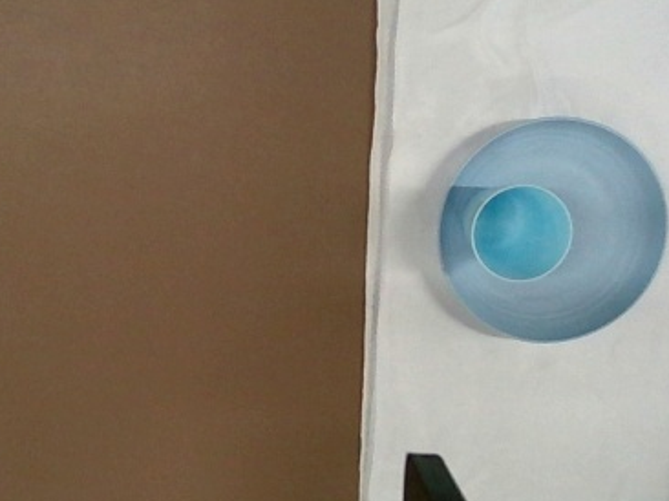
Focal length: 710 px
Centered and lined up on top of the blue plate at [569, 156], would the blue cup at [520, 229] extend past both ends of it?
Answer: No.
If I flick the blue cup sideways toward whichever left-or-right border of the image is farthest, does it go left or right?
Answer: Left.
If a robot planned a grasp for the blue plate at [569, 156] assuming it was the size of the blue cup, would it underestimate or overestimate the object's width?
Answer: Underestimate.
